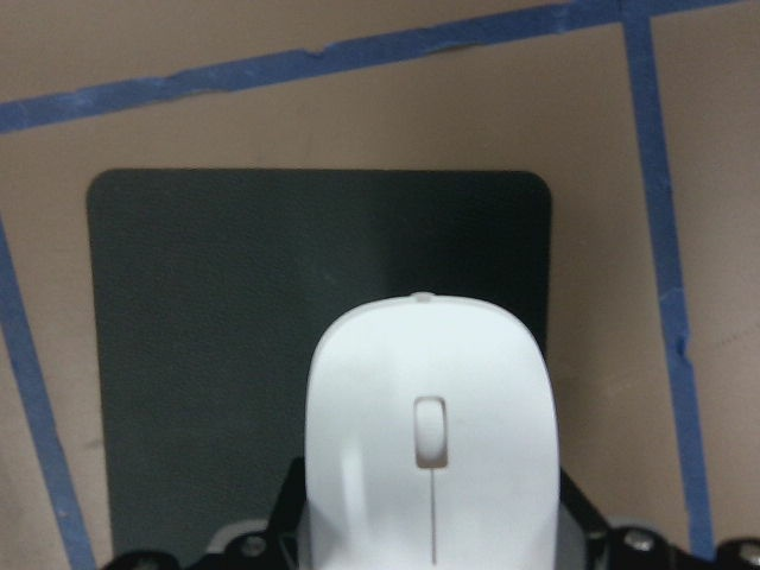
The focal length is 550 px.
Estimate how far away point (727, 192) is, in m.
0.199
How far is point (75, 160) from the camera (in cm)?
19.1
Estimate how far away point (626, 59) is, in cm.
19.2
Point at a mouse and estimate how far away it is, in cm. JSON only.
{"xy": [434, 456], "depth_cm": 12.7}
